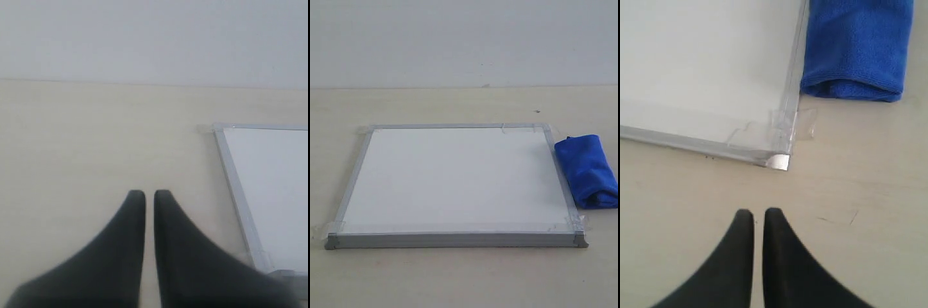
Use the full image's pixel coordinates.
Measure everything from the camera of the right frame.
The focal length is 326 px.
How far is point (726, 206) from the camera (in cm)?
30.8
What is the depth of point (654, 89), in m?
0.339
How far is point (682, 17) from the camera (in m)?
0.338
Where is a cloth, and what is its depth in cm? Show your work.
Position in the image: (857, 46)
Opposite edges: (806, 43), (906, 52)
Span in pixels = sqrt((906 - 806)^2 + (52 - 43)^2) = 100 px
True span ≈ 8.0 cm
Depth = focal length * true span / span in pixels = 326 * 8.0 / 100 = 26.1 cm
